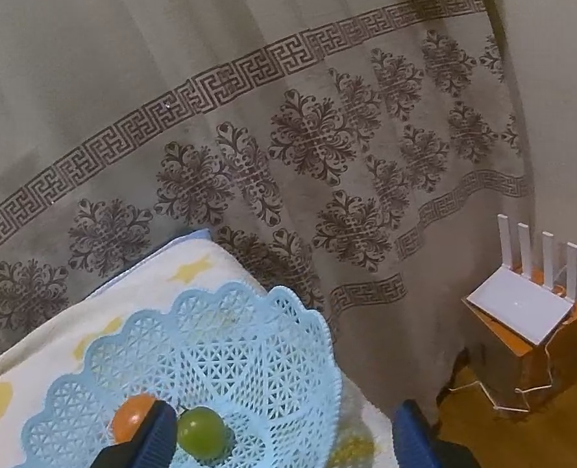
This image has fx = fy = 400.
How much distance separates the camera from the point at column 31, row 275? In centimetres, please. 50.7 cm
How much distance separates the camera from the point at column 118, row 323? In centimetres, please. 37.1 cm
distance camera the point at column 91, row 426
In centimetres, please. 22.8 cm
